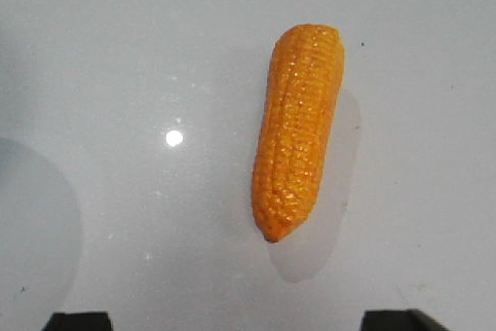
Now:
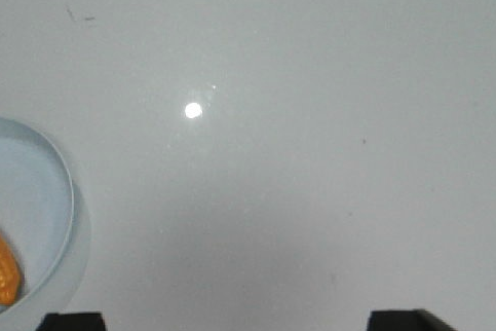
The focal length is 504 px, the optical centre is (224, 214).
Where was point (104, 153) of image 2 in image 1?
[54, 96]
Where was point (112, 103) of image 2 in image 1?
[61, 41]
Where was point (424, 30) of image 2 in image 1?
out of view
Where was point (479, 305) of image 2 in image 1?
out of view
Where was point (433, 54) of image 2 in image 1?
out of view
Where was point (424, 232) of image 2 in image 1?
[450, 136]
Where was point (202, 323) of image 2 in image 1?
[189, 274]
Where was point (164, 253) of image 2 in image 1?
[135, 198]
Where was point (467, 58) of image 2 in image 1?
out of view
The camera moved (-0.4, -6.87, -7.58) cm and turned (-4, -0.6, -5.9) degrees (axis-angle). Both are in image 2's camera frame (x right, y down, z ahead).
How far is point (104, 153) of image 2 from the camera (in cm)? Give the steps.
Match in image 1: (54, 96)
Lens distortion: small
Without the rotation = (54, 96) rotated by (4, 0.6, 5.9) degrees = (72, 42)
Shift in y = 42 - 153 = -111 px
Pixels from centre = 42 - 214 = -172 px
Depth = (focal length × move down - pixels from centre × move ahead) / shift = (504 × (-6.87) - (-172) × (-7.58)) / (-111) = (-3462.48 - 1303.76) / (-111) = -4766.24 / (-111) = 42.9 cm
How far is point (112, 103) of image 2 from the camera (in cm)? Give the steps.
Match in image 1: (61, 41)
Lens distortion: small
Without the rotation = (61, 41) rotated by (4, 0.6, 5.9) degrees = (83, -15)
Shift in y = -15 - 103 = -118 px
Pixels from centre = -15 - 214 = -229 px
Depth = (focal length × move down - pixels from centre × move ahead) / shift = (504 × (-6.87) - (-229) × (-7.58)) / (-118) = (-3462.48 - 1735.82) / (-118) = -5198.3 / (-118) = 44.1 cm
